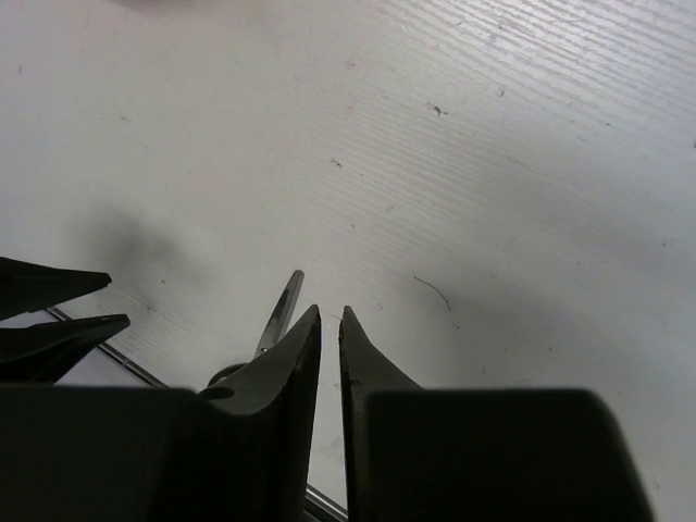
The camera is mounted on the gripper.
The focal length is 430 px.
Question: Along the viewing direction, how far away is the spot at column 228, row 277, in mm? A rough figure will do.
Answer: ~301 millimeters

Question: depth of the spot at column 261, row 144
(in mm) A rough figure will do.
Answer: ~255 millimeters

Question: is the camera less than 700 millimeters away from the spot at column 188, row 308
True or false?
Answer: True

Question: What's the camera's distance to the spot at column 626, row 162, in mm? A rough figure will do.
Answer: ~187 millimeters

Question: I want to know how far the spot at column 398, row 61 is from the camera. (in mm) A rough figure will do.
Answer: ~210 millimeters

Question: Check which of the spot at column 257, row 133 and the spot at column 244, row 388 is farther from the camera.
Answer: The spot at column 257, row 133

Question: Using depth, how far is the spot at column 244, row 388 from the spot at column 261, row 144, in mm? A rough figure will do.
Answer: ~204 millimeters

